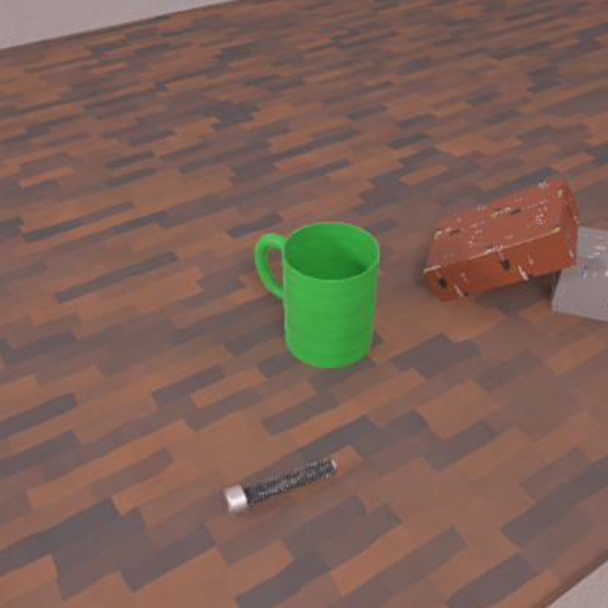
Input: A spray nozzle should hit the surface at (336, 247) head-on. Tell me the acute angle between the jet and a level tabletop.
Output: 0°
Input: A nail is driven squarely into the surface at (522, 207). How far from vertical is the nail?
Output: 34°
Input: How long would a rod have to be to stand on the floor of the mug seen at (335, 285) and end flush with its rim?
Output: 8.4 centimetres
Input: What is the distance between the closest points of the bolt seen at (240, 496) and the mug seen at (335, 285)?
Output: 9.1 centimetres
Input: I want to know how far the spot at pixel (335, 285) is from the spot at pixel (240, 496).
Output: 15.3 centimetres
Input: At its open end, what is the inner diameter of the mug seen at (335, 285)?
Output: 6.8 centimetres
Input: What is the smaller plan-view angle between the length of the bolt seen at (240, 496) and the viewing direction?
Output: 68°
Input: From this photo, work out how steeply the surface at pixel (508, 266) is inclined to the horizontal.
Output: 90°
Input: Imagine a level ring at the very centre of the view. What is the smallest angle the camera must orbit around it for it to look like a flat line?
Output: 42°
